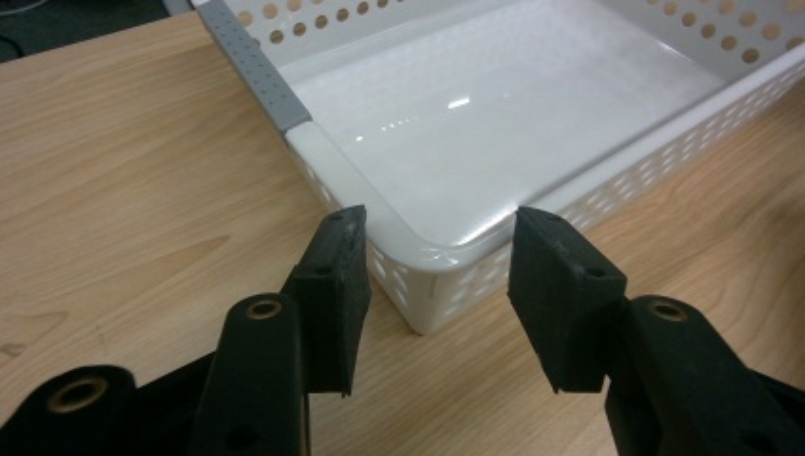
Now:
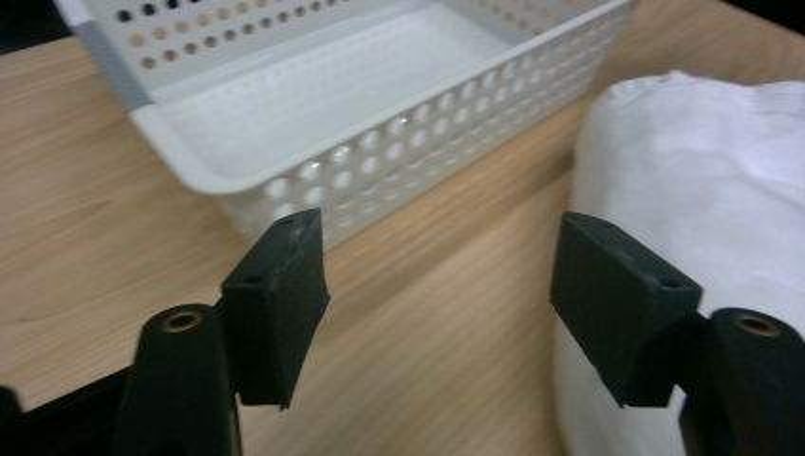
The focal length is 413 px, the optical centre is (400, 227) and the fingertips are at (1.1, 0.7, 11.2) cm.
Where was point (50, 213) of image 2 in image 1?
[161, 249]
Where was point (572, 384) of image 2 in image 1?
out of view
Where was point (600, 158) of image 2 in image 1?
out of view
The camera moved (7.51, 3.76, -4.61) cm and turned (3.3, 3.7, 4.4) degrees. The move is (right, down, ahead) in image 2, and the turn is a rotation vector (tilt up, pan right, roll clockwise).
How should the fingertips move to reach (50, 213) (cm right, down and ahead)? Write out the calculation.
In image 1: (161, 249)
Lens distortion: small
Without the rotation = (161, 249) rotated by (-3.3, -3.7, -4.4) degrees = (126, 295)
Parallax in y = 295 − 213 = 82 px
Pixels from centre = 295 − 227 = 68 px
Depth = (focal length × move down − pixels from centre × move ahead) / parallax = (413 × 3.76 − 68 × (-4.61)) / 82 = (1552.88 − (-313.48)) / 82 = 1866.36 / 82 = 22.8 cm
Right of the camera ≈ -19.6 cm
Down from the camera ≈ -0.8 cm
Offset = (right, down, depth) − fingertips = (-19.6, -0.8, 22.8) − (1.1, 0.7, 11.2) = (-20.7, -1.5, 11.6) cm
If I closed now, would that point be between the fingertips? no
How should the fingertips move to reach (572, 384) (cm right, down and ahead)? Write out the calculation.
In image 1: out of view, so can't triangulate
Depth by eye ≈ 15.7 cm
Right of the camera = (x − centre x) × depth / focal length = (572 − 400) × 15.7 / 413 = 6.5 cm
Down from the camera = (y − centre y) × depth / focal length = (384 − 227) × 15.7 / 413 = 6.0 cm
Offset = (right, down, depth) − fingertips = (6.5, 6.0, 15.7) − (1.1, 0.7, 11.2) = (5.4, 5.3, 4.5) cm
If I closed now, would that point be between the fingertips? no
